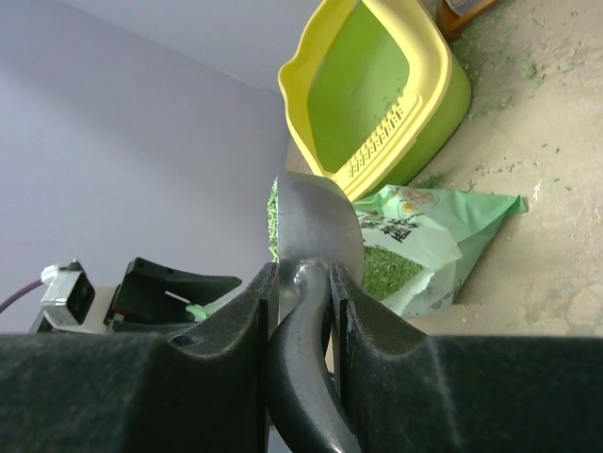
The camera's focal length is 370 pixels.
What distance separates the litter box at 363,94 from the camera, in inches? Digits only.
28.4
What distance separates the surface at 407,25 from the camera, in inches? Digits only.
18.1
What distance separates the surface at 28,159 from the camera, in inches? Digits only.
30.0
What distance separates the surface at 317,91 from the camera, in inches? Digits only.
29.6
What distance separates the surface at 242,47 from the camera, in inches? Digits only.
36.5
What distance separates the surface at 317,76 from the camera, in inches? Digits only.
29.1
